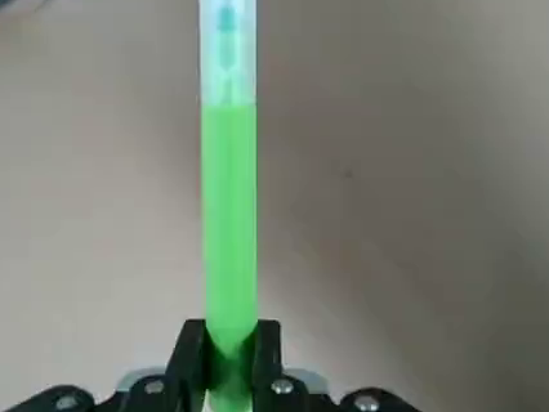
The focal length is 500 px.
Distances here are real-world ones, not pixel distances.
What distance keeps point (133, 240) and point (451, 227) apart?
26.4cm

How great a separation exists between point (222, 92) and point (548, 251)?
382mm

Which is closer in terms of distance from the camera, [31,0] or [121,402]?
[121,402]

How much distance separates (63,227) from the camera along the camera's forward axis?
41.5 cm

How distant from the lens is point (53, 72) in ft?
1.36

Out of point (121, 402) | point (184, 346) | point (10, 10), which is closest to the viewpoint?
point (121, 402)

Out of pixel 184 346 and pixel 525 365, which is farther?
pixel 525 365

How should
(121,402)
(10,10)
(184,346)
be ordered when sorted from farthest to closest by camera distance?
(10,10), (184,346), (121,402)

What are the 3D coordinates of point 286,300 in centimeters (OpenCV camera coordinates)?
(1.0, 7.8, 41.7)

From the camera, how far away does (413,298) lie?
1.371ft

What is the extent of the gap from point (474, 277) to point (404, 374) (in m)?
0.10

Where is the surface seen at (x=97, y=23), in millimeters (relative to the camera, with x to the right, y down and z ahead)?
(-151, -156, 415)

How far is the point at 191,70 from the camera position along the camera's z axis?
0.42 meters

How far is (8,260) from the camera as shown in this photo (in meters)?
0.41

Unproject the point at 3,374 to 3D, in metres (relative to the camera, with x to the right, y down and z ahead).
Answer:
(-0.227, 0.141, 0.415)

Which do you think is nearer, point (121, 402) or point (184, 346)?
point (121, 402)

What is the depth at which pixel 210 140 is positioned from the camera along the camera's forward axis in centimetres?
13.4

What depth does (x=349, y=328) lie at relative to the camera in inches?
16.43

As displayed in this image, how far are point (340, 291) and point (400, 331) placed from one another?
5.8 centimetres

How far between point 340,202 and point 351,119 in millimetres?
70

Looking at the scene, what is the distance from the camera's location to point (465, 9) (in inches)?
16.42

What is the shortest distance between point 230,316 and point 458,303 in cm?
32.5

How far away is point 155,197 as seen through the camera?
1.364ft
